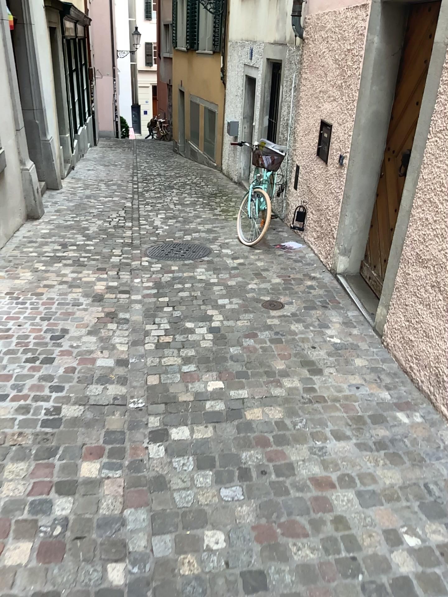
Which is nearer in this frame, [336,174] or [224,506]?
[224,506]

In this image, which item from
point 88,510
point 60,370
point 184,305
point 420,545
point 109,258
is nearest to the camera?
point 420,545

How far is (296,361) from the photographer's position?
3.14 metres

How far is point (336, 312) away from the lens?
3.81m

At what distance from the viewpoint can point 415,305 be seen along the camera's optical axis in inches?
116

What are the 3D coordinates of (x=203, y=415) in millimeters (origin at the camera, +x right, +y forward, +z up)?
(-105, 2592, -642)

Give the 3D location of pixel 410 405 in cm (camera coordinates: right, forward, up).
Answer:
(101, 269, -62)

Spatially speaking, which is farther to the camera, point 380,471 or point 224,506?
point 380,471

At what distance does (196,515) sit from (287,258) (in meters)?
3.27

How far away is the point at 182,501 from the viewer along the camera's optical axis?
2.04 metres

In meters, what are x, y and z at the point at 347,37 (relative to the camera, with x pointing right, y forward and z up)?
(1.02, 4.09, 2.09)

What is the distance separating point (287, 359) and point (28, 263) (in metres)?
2.75

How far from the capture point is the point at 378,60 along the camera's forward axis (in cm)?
373

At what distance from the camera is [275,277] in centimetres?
447

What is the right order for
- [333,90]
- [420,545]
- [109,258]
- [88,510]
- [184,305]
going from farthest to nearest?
[109,258] → [333,90] → [184,305] → [88,510] → [420,545]

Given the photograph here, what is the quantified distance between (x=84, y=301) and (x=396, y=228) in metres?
2.36

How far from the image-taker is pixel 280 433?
2445mm

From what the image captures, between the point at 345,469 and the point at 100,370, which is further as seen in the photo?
the point at 100,370

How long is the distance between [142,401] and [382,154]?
2.70m

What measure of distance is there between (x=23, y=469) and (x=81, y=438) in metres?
0.30

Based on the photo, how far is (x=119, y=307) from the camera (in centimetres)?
382

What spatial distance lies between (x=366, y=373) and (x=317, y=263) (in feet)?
6.35

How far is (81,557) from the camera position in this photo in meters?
1.77
